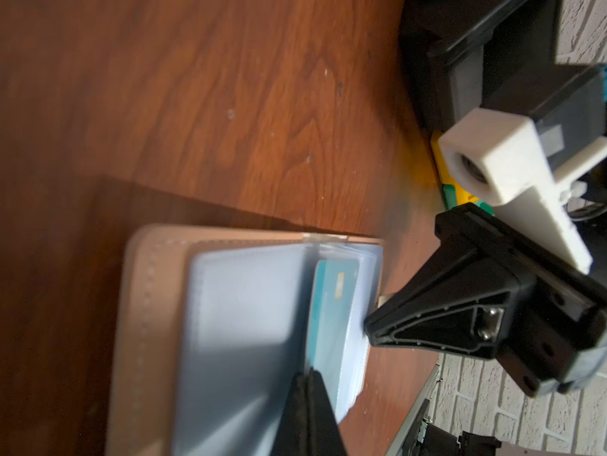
closer: point (286, 200) or point (458, 233): Point (286, 200)
closer: point (379, 92) or point (256, 63): Point (256, 63)
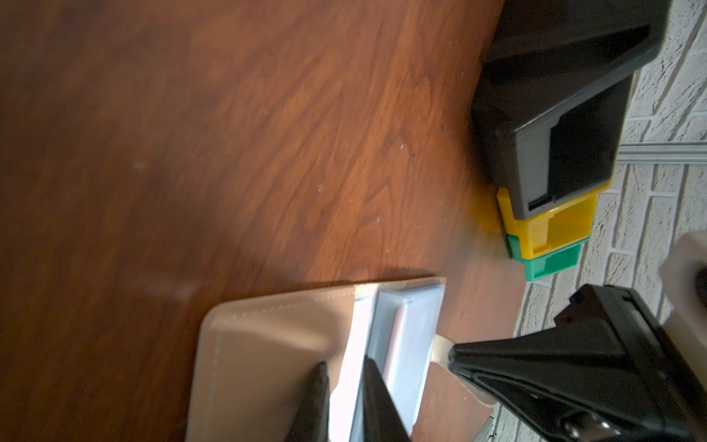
closer: point (412, 418) or point (394, 18): Point (394, 18)
closer: point (187, 415) or point (588, 24): Point (187, 415)
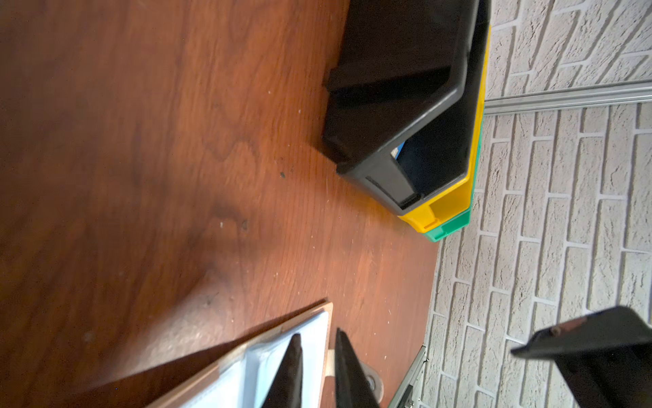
closer: point (219, 284) or point (391, 377): Point (219, 284)
closer: point (502, 111) or point (362, 227): Point (362, 227)
